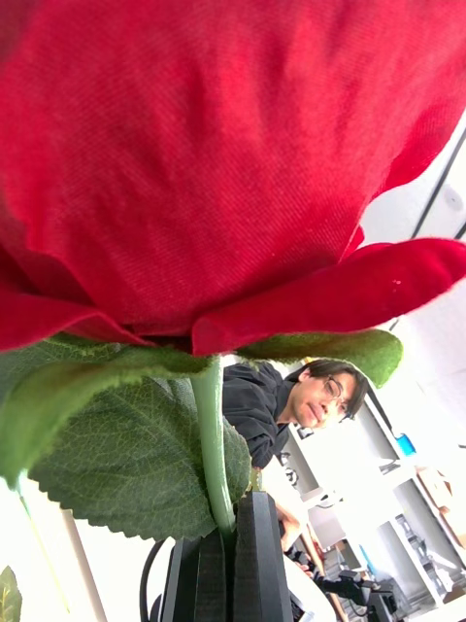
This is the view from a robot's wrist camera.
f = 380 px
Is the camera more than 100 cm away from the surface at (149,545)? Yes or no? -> no
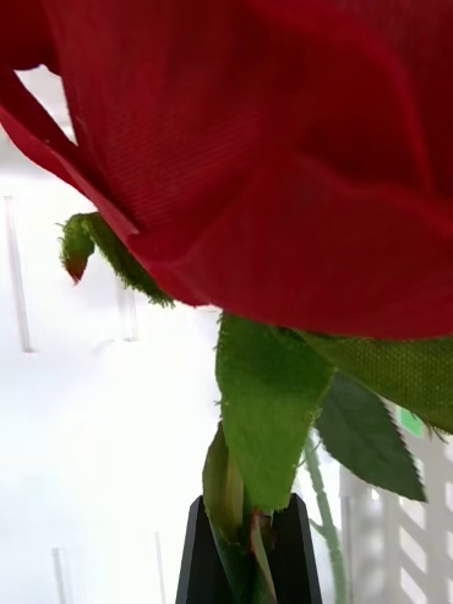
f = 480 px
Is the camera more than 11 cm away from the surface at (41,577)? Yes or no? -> yes
